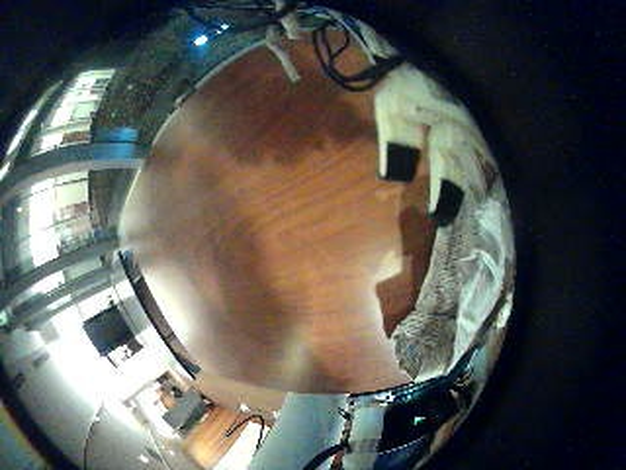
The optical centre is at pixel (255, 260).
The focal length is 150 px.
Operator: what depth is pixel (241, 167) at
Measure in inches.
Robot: The depth is 6.2in.
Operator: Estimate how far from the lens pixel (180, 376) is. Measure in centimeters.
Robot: I'd estimate 348.5cm.
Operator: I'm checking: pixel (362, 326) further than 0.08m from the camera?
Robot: Yes
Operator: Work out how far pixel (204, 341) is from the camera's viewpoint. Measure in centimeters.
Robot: The camera is 34.0cm from pixel (204, 341).
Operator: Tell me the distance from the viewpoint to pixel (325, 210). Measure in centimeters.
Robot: Maybe 13.3cm.
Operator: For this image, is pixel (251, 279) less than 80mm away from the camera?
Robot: No
